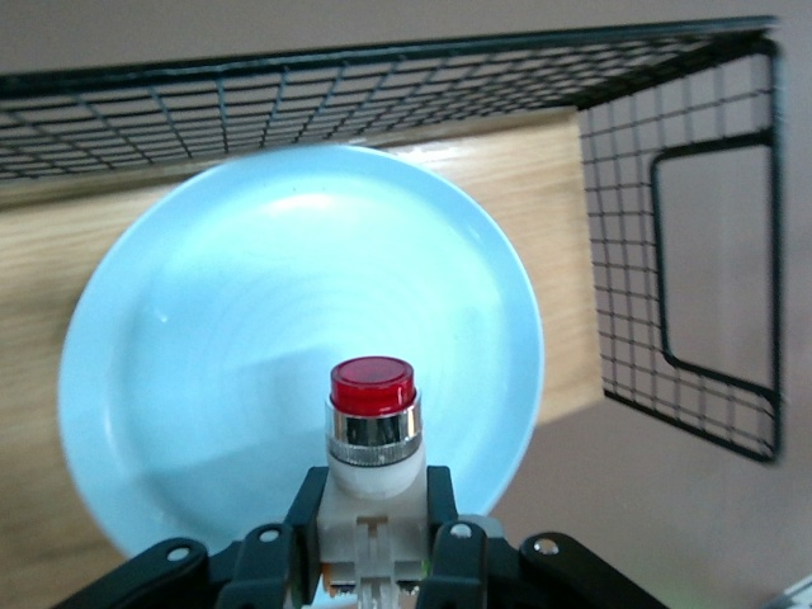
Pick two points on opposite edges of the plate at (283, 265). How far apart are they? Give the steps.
Actual size ≈ 19.8 cm
Edges: (60, 377), (536, 309)
Size in pixels = √((536 - 60)² + (377 - 309)²) = 481 px
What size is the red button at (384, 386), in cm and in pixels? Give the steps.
Actual size ≈ 2.3 cm
Edges: (331, 386), (414, 386)
Size in pixels = 414 - 331 = 83 px
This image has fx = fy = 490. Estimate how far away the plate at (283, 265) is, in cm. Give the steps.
Distance = focal length · actual size / size in pixels = 490 · 19.8 / 481 = 20.2 cm
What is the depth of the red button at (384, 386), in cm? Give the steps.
Distance = focal length · actual size / size in pixels = 490 · 2.3 / 83 = 13.6 cm
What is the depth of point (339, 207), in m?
0.212
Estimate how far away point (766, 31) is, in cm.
17.6
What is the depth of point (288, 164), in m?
0.194
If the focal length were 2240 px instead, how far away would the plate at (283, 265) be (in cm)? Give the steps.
Distance = focal length · actual size / size in pixels = 2240 · 19.8 / 481 = 92.2 cm
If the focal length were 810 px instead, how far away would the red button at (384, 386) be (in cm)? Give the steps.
Distance = focal length · actual size / size in pixels = 810 · 2.3 / 83 = 22.4 cm
